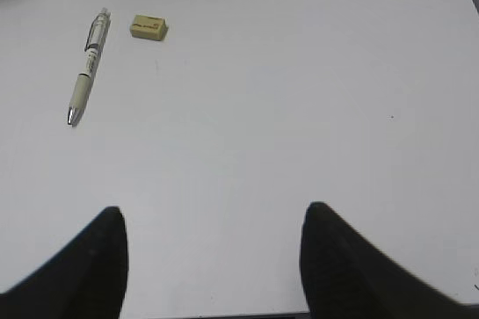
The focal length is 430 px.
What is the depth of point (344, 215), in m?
0.33
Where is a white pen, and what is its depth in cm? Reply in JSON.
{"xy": [99, 27], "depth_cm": 44.5}
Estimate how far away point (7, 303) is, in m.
0.07
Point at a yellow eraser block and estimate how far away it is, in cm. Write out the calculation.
Pixel: (146, 27)
Endpoints: (132, 25), (166, 30)
Size in the image = sqrt((166 - 132)^2 + (30 - 25)^2) = 34 px
Real size: about 3.4 cm
Distance from the camera = focal length * real size / size in the image = 430 * 3.4 / 34 = 43.0 cm
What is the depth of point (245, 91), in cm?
39.4
